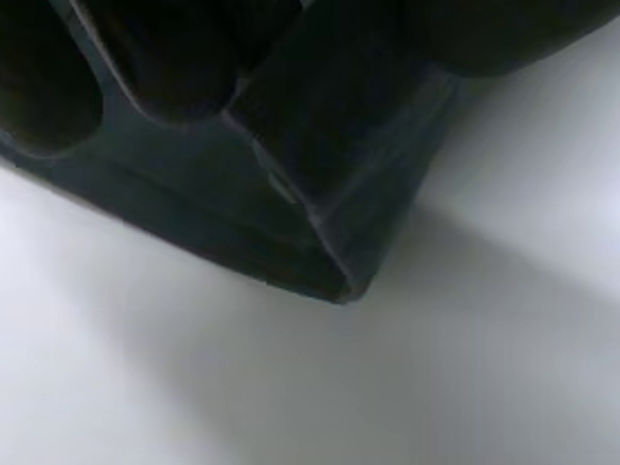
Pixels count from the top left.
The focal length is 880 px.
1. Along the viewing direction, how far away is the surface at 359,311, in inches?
7.7 inches.
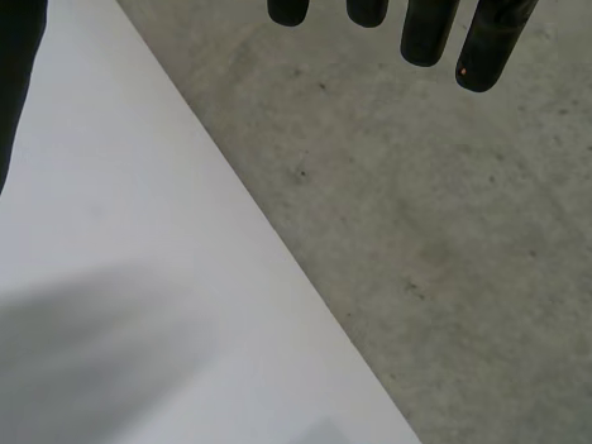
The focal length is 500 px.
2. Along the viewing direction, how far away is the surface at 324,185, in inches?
26.2 inches.
